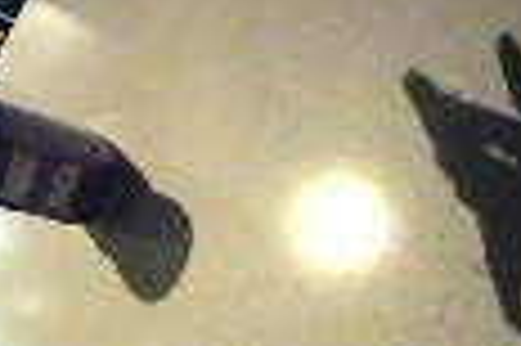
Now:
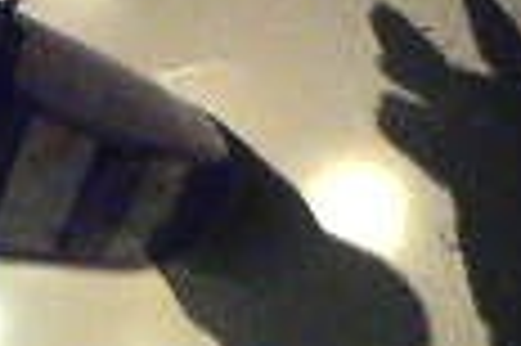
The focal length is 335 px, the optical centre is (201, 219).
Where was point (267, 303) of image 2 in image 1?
[133, 236]
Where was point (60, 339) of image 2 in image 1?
[39, 297]
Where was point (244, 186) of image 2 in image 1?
[124, 180]
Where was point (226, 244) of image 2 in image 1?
[117, 212]
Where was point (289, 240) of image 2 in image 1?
[141, 203]
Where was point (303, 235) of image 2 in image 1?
[146, 199]
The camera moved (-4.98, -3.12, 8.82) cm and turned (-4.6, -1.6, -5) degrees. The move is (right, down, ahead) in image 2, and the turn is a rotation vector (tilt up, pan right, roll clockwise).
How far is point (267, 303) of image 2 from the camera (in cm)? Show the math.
Match in image 1: (133, 236)
Lens distortion: small
Without the rotation = (133, 236) rotated by (4.6, 1.6, 5) degrees = (143, 204)
Disparity in x = 143 - 267 = -124 px
Pixels from centre = 143 - 201 = -58 px
Depth = (focal length * move right - pixels from centre * move ahead) / disparity = (335 * (-4.98) - (-58) * 8.82) / (-124) = (-1668.3 - (-511.56)) / (-124) = -1156.74 / (-124) = 9.3 cm
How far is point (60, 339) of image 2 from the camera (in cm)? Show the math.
Match in image 1: (39, 297)
Lens distortion: too large to triangulate
Depth ~ 15.6 cm
